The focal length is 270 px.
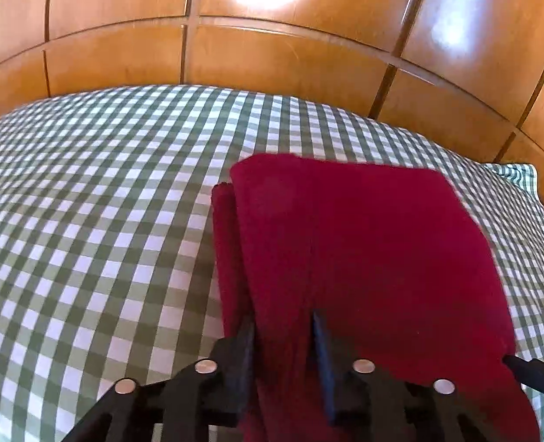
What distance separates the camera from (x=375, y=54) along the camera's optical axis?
422mm

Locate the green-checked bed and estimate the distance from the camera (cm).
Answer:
(68, 222), 19.7 cm

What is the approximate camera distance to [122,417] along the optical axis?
0.046m

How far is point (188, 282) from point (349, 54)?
48.8 cm

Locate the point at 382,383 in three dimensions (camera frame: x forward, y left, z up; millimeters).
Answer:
(60, -31, -45)

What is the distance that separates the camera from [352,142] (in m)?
0.367

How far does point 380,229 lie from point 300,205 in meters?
0.053

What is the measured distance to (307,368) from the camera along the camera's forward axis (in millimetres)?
95

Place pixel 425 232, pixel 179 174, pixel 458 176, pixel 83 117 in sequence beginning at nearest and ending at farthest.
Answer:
pixel 425 232 < pixel 179 174 < pixel 83 117 < pixel 458 176

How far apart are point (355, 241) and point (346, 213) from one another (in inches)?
0.78

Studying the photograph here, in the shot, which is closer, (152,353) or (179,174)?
(152,353)

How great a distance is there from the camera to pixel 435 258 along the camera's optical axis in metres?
0.151

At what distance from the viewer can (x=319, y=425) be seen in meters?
0.079

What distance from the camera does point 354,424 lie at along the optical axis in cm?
5.4

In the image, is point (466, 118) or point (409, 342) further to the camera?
point (466, 118)

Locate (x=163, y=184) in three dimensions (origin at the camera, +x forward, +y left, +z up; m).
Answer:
(0.251, 0.107, 0.038)

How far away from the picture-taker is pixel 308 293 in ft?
0.395

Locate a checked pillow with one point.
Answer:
(515, 174)

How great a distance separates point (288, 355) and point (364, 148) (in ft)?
1.102

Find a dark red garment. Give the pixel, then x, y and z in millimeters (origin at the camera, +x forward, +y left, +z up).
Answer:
(372,257), at (145, -57, -20)
